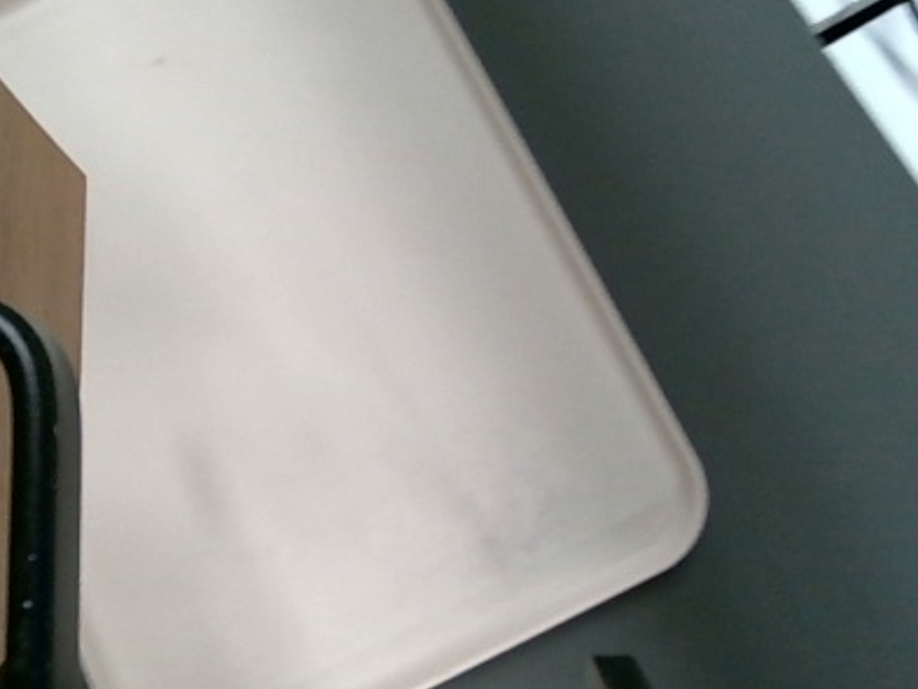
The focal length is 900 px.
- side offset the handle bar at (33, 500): Left by 39mm.
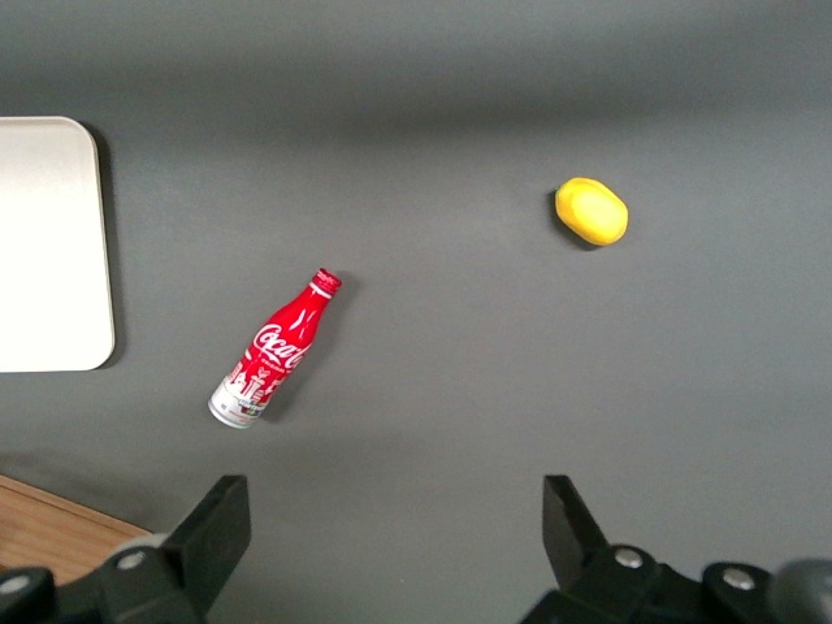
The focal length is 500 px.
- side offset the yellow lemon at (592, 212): Right by 182mm.
